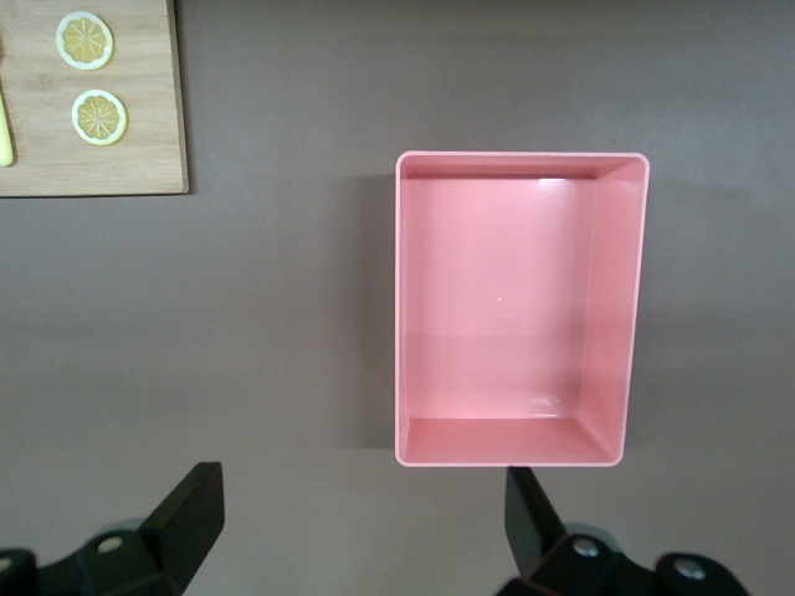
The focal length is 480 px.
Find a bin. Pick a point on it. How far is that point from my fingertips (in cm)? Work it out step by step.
Where the fingertips would meet: pixel (368, 474), depth ≈ 16.4 cm
Bin: pixel (398, 311), depth ≈ 47.8 cm
Ahead = object depth - fingertip depth = 47.8 - 16.4 = 31.4 cm
Right of the fingertips ≈ 0.8 cm
Down from the fingertips ≈ -4.9 cm
Total distance = √(ahead² + right² + down²) = √(31.4² + 0.8² + (-4.9)²) = 31.8 cm
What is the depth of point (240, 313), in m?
0.581
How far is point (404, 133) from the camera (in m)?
0.544
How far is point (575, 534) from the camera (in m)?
0.107
